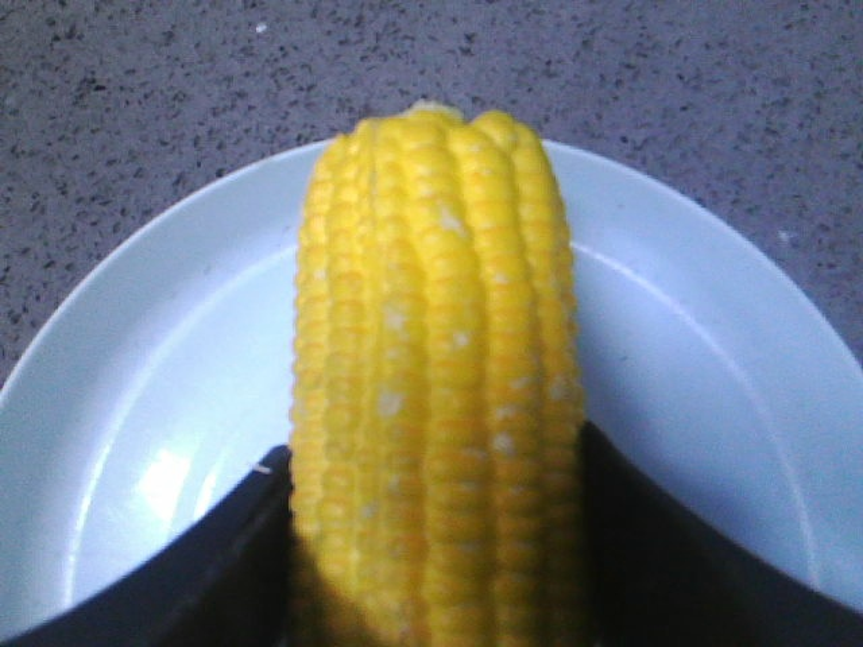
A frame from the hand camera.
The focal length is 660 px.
(1) If the goal is to get the plate at (149, 396) farther from the photo's vertical midline, should I tap its right or left side?
Solution: right
(2) Moving the plate at (149, 396) which way, right or left, would make it more off-centre in the picture?
Solution: left
